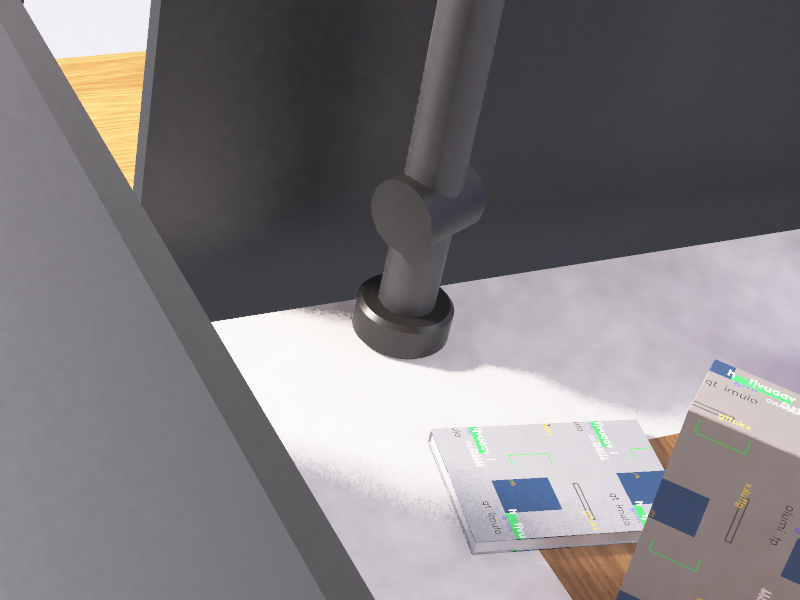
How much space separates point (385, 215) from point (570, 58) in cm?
26.7

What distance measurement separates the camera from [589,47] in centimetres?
143.6

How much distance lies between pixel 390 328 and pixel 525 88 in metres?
0.267

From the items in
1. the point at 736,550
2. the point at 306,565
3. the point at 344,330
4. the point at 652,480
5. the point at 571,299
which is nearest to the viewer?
the point at 306,565

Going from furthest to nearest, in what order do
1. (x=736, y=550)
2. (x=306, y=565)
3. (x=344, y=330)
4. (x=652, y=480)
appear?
(x=344, y=330) > (x=652, y=480) > (x=736, y=550) > (x=306, y=565)

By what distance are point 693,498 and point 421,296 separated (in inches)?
14.03

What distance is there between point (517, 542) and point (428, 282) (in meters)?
0.245

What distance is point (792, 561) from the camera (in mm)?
1036

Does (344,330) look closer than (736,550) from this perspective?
No

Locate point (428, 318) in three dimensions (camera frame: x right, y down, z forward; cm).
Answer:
(2.4, 1.6, 134.0)

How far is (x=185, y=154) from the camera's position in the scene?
1.305 m

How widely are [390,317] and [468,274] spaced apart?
0.234 metres

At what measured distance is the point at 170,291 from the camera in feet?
2.637

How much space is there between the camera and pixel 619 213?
5.232ft

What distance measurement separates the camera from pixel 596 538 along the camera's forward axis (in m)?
1.206

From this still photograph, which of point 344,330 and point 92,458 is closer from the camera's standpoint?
point 92,458

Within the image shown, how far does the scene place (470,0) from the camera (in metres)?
1.166

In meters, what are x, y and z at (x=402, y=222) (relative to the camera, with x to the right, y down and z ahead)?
(0.002, -0.062, 1.276)

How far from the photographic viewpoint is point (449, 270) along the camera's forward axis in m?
1.534

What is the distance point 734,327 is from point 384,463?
0.409m

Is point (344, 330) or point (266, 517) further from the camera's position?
point (344, 330)

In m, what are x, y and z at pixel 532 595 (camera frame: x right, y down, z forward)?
(0.096, 0.214, 1.157)

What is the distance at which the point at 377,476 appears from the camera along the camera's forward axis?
4.025ft
